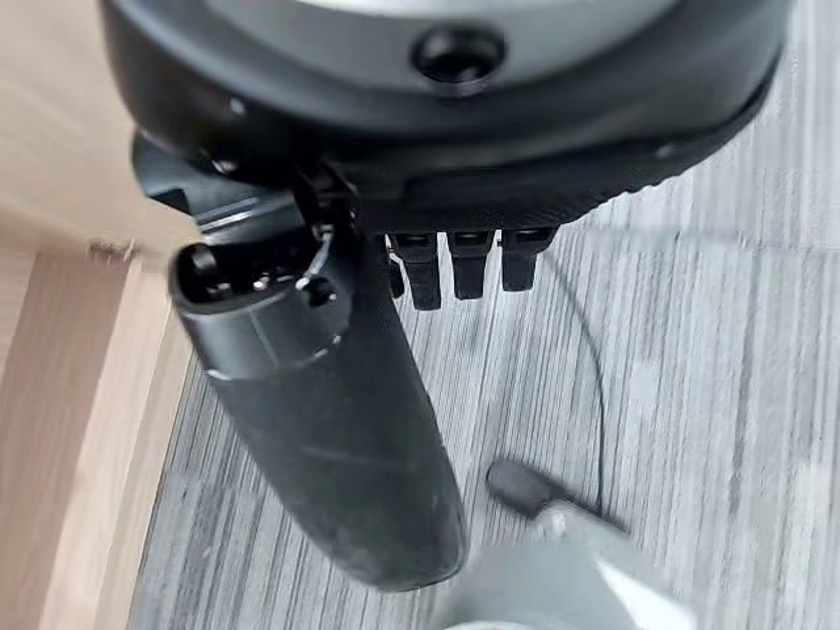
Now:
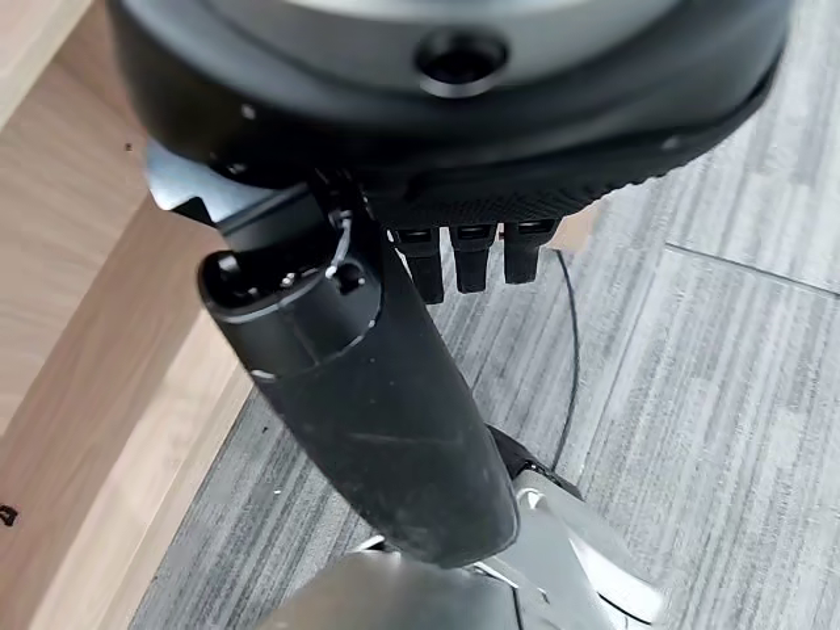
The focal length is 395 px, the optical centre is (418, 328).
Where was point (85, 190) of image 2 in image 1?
out of view
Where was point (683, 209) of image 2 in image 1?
hidden
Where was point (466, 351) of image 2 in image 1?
hidden
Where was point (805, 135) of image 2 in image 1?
hidden
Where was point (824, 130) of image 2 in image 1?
hidden
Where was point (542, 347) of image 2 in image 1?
[432, 356]
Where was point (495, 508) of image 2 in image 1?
on the gripper
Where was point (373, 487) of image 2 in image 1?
on the gripper
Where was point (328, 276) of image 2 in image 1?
moved
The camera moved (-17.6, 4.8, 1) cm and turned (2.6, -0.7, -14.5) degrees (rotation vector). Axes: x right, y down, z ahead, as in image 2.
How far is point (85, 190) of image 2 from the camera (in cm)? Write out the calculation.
In image 1: out of view, so can't triangulate
Depth ≈ 58.8 cm
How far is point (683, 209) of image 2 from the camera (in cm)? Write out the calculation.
In image 1: hidden, so can't triangulate
Depth ≈ 60.7 cm
